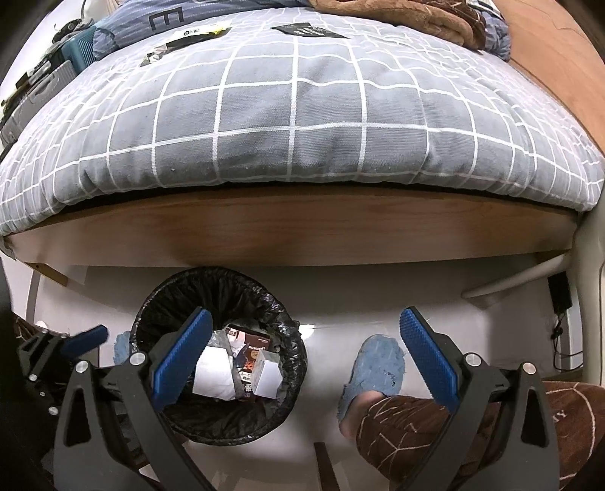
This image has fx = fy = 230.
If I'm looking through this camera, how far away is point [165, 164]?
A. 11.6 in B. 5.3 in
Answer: B
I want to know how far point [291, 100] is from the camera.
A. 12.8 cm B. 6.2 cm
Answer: A
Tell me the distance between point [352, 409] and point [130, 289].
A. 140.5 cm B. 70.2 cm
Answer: B
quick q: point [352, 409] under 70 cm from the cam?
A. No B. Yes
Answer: B
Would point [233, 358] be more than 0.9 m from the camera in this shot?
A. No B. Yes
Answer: A
